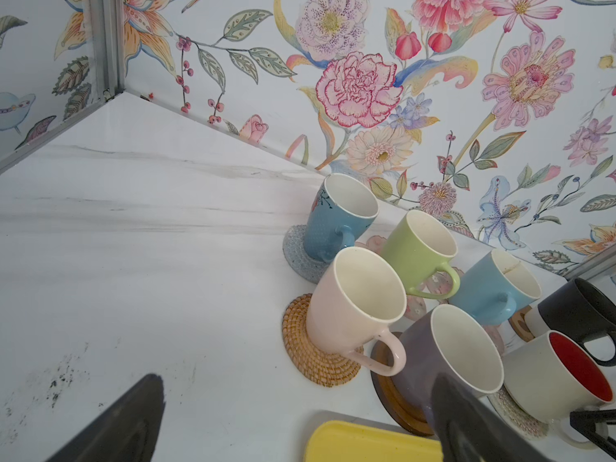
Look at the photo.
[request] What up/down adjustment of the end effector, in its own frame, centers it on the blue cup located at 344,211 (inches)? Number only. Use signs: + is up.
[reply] -1.6
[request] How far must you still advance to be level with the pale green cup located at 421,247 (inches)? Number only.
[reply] 10.1
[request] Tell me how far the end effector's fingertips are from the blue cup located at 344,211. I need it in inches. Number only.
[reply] 10.2
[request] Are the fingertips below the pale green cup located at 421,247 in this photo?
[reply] yes
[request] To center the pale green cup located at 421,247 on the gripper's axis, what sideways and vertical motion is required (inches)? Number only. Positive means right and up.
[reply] +6.6, -3.7
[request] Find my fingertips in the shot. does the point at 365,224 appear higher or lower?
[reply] higher
